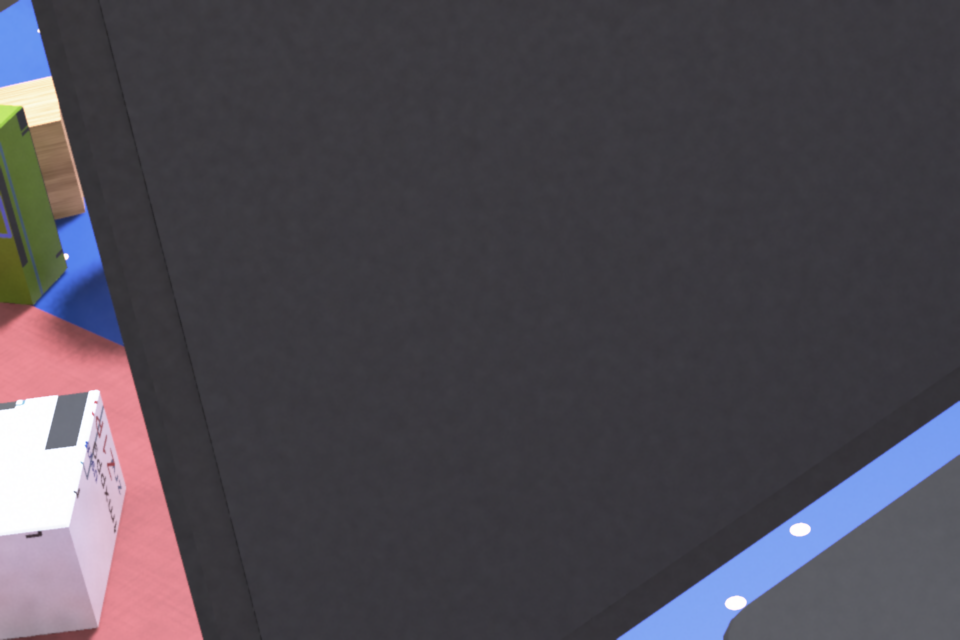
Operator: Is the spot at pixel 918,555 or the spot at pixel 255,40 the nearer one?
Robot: The spot at pixel 255,40
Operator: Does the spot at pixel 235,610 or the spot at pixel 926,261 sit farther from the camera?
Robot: The spot at pixel 926,261
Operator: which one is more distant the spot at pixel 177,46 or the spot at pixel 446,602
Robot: The spot at pixel 446,602
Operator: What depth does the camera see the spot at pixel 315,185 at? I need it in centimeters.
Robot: 52.4 cm
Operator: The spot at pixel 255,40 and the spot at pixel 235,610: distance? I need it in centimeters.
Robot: 12.2 cm
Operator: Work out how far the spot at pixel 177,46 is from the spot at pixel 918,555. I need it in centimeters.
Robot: 39.5 cm
